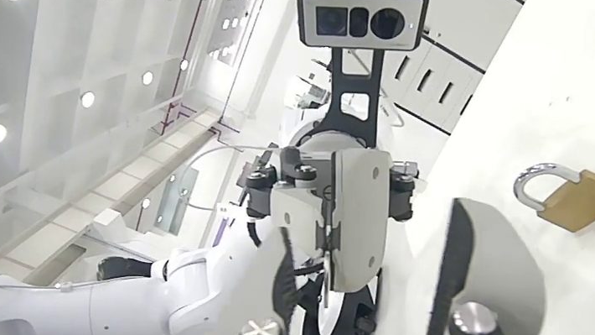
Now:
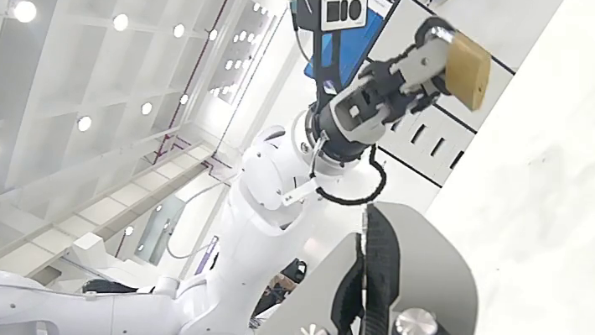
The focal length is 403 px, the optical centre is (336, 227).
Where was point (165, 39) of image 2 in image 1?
[157, 2]
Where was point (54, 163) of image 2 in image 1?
[63, 143]
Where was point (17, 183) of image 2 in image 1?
[30, 165]
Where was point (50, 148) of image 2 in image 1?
[57, 128]
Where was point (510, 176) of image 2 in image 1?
[525, 121]
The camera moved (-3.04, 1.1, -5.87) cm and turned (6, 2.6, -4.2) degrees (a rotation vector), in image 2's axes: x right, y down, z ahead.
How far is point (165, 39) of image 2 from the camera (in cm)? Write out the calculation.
In image 1: (157, 2)
Lens distortion: small
Corrected for the turn = (157, 2) rotated by (-6, -2.6, 4.2) degrees = (160, 38)
Parallax in x = 160 - 165 = -5 px, too small to triangulate
Estimated depth ≈ 504.7 cm
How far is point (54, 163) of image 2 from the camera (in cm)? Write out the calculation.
In image 1: (63, 143)
Lens distortion: too large to triangulate
Estimated depth ≈ 429.6 cm
